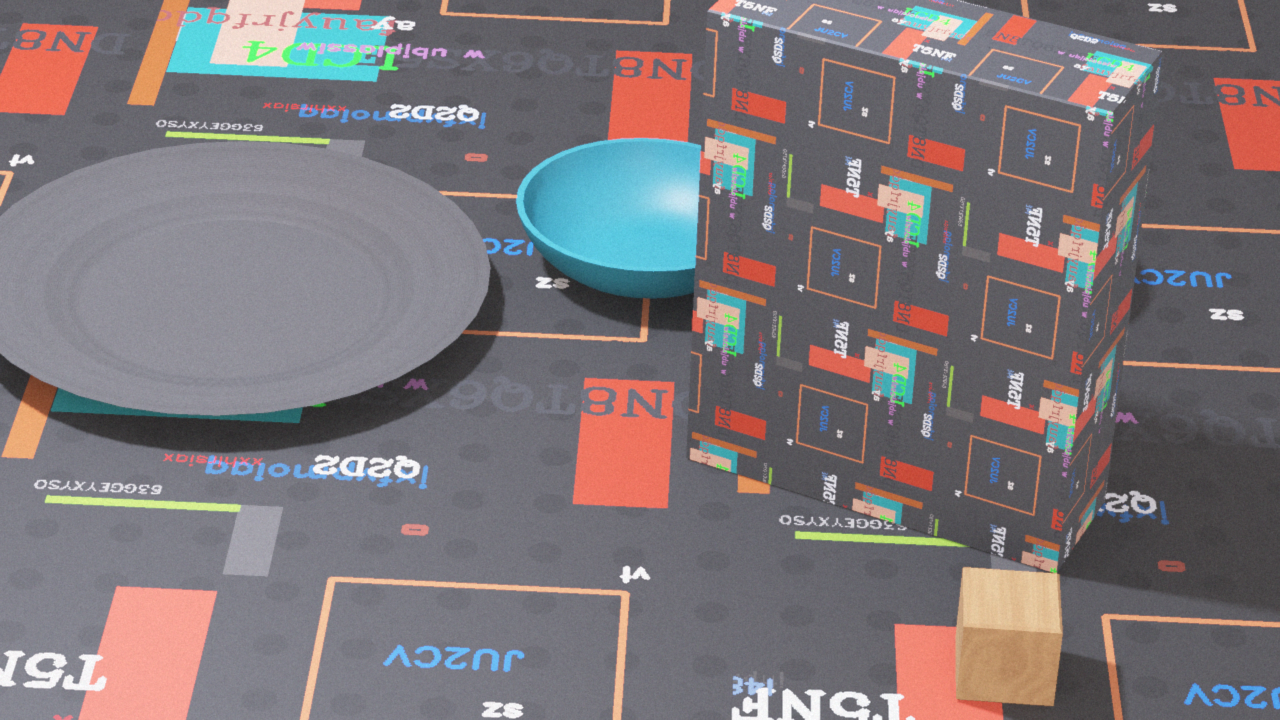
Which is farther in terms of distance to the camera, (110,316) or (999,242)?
(110,316)

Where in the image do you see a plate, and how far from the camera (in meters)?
(234, 278), 1.435 meters

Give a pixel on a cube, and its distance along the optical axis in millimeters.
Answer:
(1008,636), 1192 millimeters

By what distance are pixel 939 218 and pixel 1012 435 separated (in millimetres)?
94

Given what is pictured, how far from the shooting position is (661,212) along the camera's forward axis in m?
1.49

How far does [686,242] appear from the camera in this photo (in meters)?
1.47

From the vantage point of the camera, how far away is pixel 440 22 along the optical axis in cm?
165.4

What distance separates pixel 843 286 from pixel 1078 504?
128 mm

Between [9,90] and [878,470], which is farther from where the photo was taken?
[9,90]

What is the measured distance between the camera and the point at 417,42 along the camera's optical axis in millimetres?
1635

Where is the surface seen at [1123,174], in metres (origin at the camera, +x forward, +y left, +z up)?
(1.201, -0.178, 0.068)

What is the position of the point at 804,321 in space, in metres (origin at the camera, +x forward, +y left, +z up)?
(1.274, -0.064, 0.015)

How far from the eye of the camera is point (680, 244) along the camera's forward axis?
147.1 centimetres

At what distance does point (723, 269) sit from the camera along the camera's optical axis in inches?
50.38

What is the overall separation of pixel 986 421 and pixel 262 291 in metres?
0.35

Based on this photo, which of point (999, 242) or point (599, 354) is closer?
point (999, 242)

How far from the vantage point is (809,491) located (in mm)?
1314

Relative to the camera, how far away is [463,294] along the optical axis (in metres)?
1.41

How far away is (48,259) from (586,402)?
0.25 m
